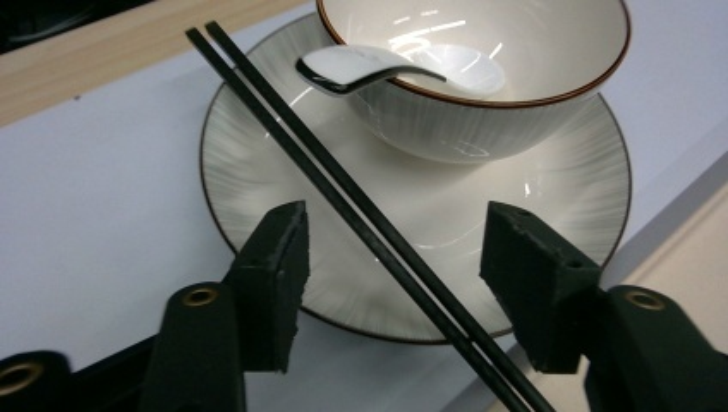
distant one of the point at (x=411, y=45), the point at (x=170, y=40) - The point at (x=170, y=40)
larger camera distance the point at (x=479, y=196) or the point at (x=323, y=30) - The point at (x=479, y=196)
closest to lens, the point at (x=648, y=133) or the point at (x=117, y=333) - The point at (x=117, y=333)
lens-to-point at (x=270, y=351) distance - 0.071 m
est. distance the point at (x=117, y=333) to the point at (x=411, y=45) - 0.182 m
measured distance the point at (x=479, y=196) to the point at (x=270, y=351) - 0.130 m
